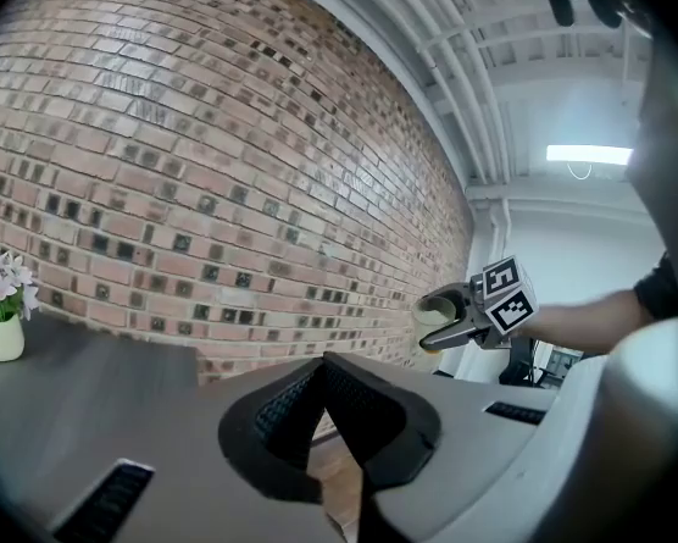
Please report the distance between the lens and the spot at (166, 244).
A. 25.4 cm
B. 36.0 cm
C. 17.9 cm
B
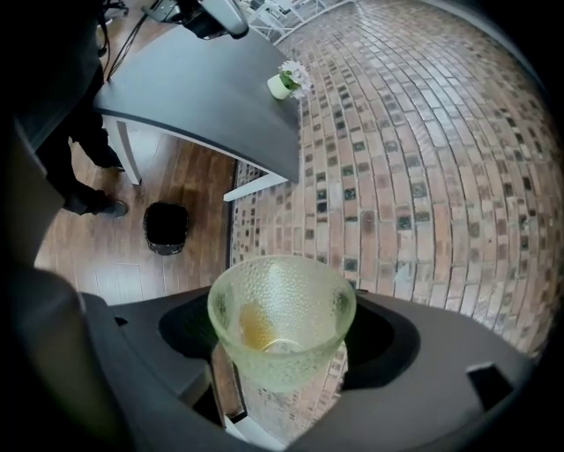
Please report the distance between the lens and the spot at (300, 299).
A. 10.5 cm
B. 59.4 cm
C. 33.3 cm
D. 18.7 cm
A
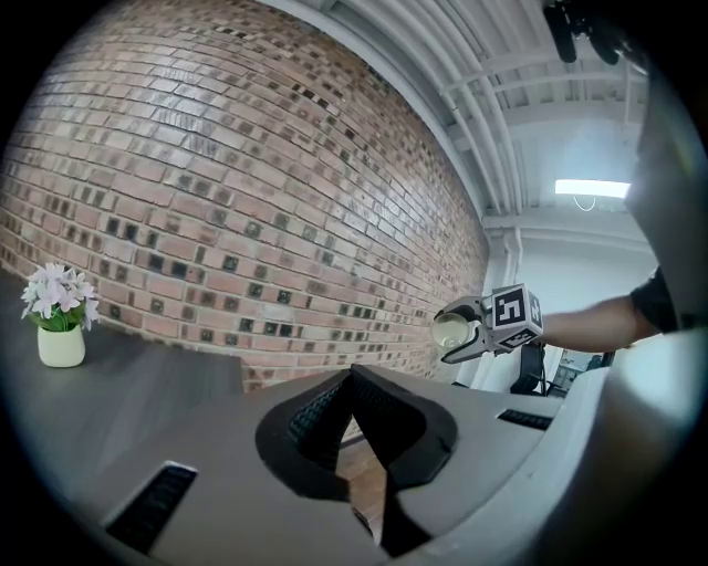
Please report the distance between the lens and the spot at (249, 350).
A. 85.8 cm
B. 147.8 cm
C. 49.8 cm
C
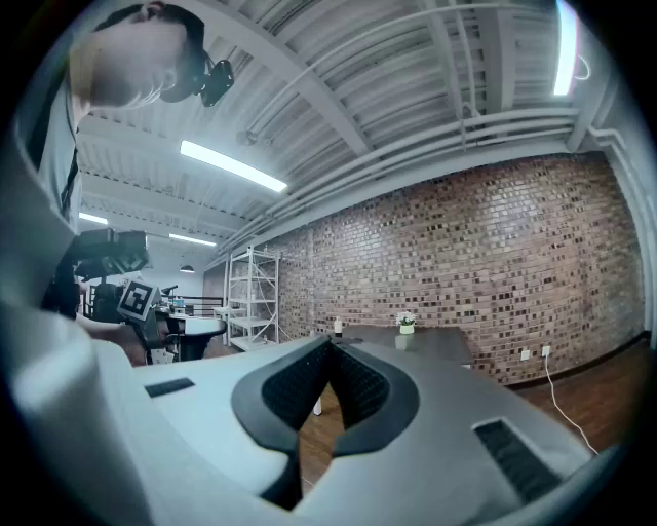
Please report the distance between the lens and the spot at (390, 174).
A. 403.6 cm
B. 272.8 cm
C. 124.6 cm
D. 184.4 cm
D
